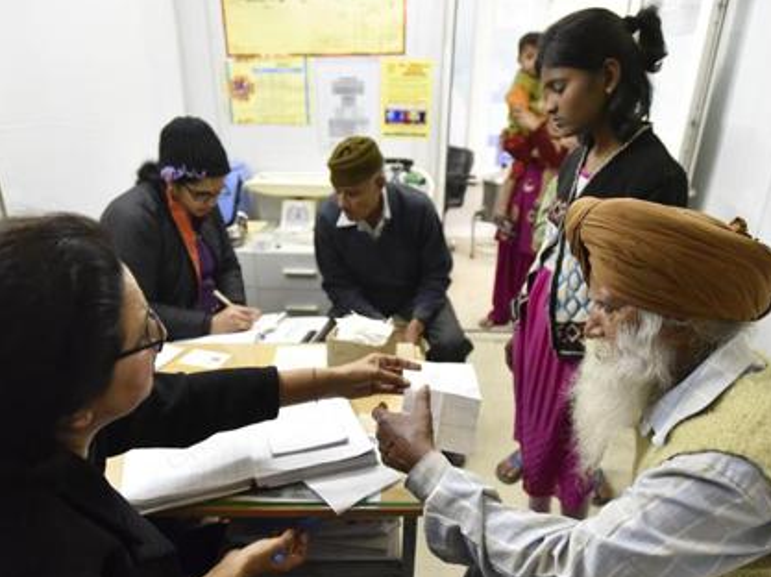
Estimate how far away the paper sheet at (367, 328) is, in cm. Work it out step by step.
Endpoints: (335, 325), (392, 334)
True span ≈ 15.0 cm
Span in the image = sqrt((392 - 335)^2 + (334 - 325)^2) = 58 px
Focal length ≈ 530 px
Distance = focal length * true span / span in the image = 530 * 15.0 / 58 = 137.1 cm
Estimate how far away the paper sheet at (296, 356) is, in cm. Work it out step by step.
Endpoints: (273, 357), (327, 354)
True span ≈ 15.7 cm
Span in the image = sqrt((327 - 273)^2 + (357 - 354)^2) = 54 px
Distance = focal length * true span / span in the image = 530 * 15.7 / 54 = 154.1 cm
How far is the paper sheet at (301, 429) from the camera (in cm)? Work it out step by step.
Endpoints: (265, 436), (343, 422)
True span ≈ 17.5 cm
Span in the image = sqrt((343 - 265)^2 + (436 - 422)^2) = 79 px
Distance = focal length * true span / span in the image = 530 * 17.5 / 79 = 117.4 cm
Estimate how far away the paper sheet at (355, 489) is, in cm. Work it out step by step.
Endpoints: (317, 495), (405, 476)
True span ≈ 18.0 cm
Span in the image = sqrt((405 - 317)^2 + (495 - 476)^2) = 90 px
Distance = focal length * true span / span in the image = 530 * 18.0 / 90 = 106.0 cm
